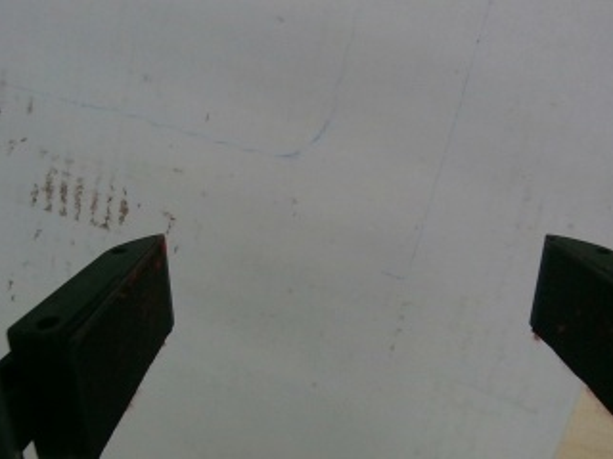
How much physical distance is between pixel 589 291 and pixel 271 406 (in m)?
0.232

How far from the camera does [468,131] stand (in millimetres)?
230

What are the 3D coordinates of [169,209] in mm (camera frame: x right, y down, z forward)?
(-86, -13, 263)

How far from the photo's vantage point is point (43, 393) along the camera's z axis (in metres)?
0.062

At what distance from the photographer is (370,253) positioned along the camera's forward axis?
24.8 cm

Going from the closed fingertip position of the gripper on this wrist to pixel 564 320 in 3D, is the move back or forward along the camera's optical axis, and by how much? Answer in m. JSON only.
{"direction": "back", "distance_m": 0.028}

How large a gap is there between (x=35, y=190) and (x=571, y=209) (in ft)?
1.082

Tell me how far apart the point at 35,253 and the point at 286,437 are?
0.685ft

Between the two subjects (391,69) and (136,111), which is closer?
(391,69)

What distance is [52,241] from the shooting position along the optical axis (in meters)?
0.279

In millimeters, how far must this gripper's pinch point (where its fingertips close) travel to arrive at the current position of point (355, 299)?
146

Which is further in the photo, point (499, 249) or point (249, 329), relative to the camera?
point (249, 329)

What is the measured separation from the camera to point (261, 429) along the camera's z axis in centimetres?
27.4

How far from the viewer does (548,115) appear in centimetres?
22.3

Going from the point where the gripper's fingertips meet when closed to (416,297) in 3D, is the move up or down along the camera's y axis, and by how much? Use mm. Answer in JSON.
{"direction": "down", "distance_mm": 34}

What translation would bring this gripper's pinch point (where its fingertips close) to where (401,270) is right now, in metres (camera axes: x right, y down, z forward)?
(0.046, 0.018, 0.134)

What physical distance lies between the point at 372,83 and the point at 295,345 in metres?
0.164

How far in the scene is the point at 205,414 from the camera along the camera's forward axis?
27.9 centimetres

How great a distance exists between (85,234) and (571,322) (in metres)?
0.277

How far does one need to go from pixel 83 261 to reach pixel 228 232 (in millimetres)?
105

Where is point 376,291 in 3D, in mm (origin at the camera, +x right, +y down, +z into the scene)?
(42, 37, 250)

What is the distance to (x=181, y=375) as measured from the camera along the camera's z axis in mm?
278

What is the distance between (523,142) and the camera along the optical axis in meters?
0.227

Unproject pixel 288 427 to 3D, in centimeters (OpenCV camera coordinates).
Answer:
(-1.2, 12.9, 27.1)
